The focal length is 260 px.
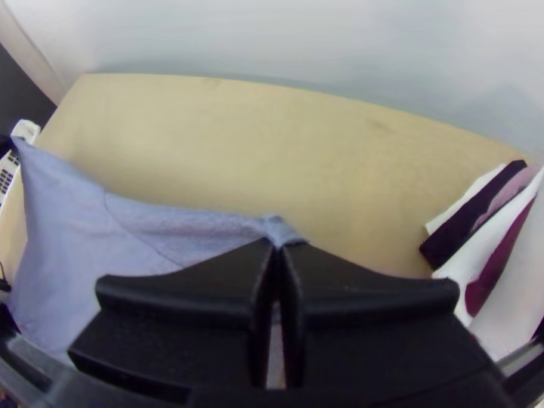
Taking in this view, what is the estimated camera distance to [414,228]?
27.5cm

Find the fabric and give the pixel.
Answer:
[90,242]

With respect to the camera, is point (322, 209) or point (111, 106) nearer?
point (322, 209)

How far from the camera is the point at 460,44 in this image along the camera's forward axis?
233 mm

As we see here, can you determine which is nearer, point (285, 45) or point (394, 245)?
point (394, 245)

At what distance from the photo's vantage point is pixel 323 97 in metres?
0.369

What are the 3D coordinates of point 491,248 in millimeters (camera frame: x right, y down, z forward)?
(185, 46, 160)

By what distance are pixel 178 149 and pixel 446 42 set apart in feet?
1.427

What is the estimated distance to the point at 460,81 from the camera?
0.286 m

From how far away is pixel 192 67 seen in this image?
490 mm

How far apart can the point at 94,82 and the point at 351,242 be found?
779 mm

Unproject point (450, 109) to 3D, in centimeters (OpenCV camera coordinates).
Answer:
(30.7, -15.2, 34.6)

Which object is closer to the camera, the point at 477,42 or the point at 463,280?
the point at 463,280

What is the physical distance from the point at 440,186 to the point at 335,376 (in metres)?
0.330

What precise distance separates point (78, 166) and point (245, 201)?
40.0cm

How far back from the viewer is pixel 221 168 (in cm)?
35.7

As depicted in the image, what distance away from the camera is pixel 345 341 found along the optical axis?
3.8 centimetres

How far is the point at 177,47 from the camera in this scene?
0.442 meters
